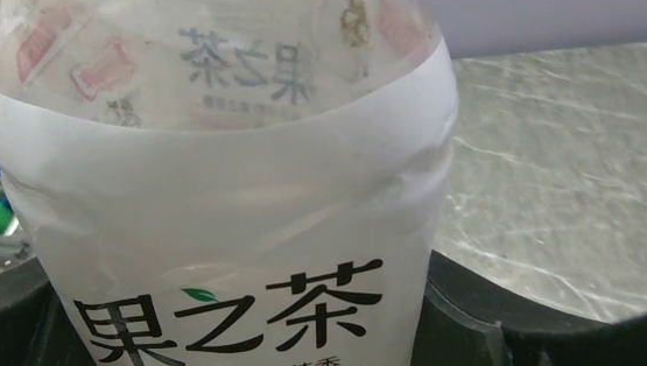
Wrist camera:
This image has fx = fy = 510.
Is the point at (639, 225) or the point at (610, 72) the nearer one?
The point at (639, 225)
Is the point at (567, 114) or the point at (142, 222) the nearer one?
The point at (142, 222)
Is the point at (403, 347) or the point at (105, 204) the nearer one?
The point at (105, 204)
